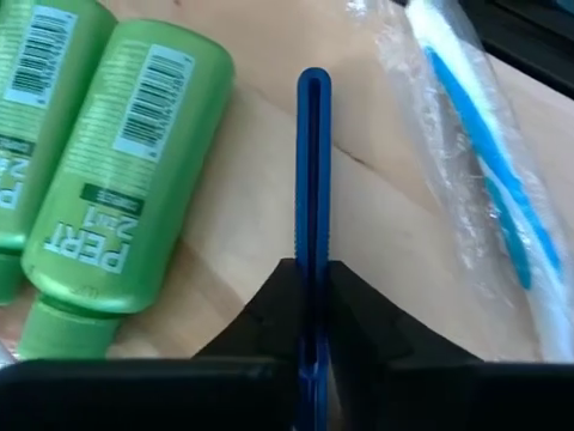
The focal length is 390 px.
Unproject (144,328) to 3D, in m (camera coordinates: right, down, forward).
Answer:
(-0.042, 0.033, 0.111)

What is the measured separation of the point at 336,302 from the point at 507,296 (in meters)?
0.05

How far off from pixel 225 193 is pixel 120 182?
3.2cm

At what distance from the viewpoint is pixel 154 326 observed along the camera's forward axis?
110 millimetres

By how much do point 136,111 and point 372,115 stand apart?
64mm

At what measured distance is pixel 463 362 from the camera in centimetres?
5.8

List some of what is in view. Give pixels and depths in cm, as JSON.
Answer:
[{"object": "slim blue stick", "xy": [312, 180], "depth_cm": 10.4}]

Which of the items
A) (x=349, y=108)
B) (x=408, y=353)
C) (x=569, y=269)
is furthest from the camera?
(x=349, y=108)

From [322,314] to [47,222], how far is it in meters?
0.07

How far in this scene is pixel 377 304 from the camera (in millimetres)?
79

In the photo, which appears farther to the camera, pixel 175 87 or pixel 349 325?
pixel 175 87

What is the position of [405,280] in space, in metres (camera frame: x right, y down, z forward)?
(0.031, 0.017, 0.102)

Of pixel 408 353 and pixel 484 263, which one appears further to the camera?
pixel 484 263

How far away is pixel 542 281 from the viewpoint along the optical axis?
0.09 meters

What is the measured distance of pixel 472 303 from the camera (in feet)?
0.32

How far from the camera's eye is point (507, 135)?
0.325ft

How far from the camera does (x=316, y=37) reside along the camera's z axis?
0.12 meters

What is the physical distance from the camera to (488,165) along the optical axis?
9.8 cm
